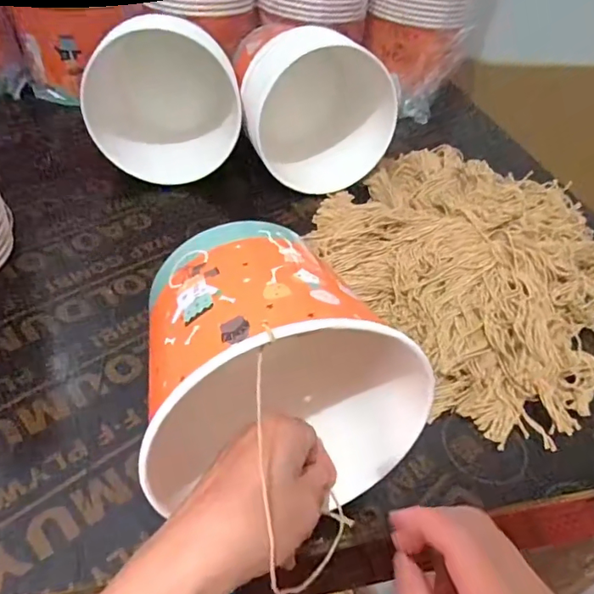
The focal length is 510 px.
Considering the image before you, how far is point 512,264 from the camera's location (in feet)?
1.510

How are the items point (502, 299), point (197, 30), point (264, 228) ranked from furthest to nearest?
point (197, 30) > point (502, 299) > point (264, 228)

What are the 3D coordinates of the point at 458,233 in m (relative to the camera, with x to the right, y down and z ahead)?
(0.158, -0.062, 0.494)

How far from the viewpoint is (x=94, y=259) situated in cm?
49.3

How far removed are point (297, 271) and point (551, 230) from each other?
0.353m

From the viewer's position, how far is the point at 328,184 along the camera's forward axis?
59.7cm

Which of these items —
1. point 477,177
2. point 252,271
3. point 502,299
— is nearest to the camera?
point 252,271

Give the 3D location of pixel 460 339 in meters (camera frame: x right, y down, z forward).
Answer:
(0.135, 0.036, 0.420)

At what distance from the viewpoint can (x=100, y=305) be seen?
0.452 metres

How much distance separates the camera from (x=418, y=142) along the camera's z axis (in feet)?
2.659

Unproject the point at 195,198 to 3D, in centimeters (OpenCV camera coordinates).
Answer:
(-11.6, -11.2, 57.9)

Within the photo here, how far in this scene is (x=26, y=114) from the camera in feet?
2.479

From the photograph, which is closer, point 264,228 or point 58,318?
point 264,228

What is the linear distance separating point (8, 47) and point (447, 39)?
0.610 m

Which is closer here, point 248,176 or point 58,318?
point 58,318

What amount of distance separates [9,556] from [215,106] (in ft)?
1.862

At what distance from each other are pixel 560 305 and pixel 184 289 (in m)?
0.350

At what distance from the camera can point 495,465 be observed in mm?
375

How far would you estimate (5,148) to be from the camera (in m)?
0.749

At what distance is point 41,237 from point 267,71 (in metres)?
0.294

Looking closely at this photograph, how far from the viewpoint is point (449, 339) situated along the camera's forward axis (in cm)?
42.3

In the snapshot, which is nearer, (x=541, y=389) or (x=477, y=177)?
(x=541, y=389)

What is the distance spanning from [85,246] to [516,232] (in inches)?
16.48
